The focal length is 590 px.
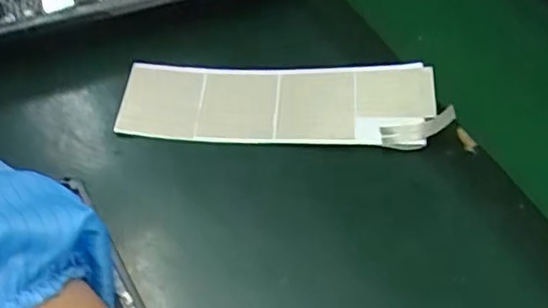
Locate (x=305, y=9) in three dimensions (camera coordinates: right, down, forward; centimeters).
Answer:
(2.3, -10.3, 41.6)

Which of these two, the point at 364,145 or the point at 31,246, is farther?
the point at 364,145

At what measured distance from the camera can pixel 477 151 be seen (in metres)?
0.342

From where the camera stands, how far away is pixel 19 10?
1.147 feet

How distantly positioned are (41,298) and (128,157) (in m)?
0.159

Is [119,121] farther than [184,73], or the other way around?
[184,73]

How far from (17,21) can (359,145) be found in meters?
0.218

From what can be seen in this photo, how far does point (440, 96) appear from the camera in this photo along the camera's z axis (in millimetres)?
354

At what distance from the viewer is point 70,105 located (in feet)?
1.168

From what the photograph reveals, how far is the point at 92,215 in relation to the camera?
211mm

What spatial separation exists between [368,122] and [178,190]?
119 millimetres

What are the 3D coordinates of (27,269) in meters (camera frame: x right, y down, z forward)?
(-0.080, 0.037, 0.191)

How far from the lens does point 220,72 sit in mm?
368

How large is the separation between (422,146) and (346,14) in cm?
13.4

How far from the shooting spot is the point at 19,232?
0.620 feet

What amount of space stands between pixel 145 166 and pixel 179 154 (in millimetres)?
23

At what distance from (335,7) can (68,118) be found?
0.192 meters

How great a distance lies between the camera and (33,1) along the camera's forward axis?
0.351 m

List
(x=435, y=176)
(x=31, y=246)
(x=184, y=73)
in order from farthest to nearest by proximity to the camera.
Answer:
1. (x=184, y=73)
2. (x=435, y=176)
3. (x=31, y=246)

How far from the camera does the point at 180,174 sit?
0.344m

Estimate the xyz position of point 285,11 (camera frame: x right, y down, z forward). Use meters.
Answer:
(0.009, -0.104, 0.428)

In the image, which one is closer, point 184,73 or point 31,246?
point 31,246

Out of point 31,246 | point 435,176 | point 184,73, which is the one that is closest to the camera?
point 31,246
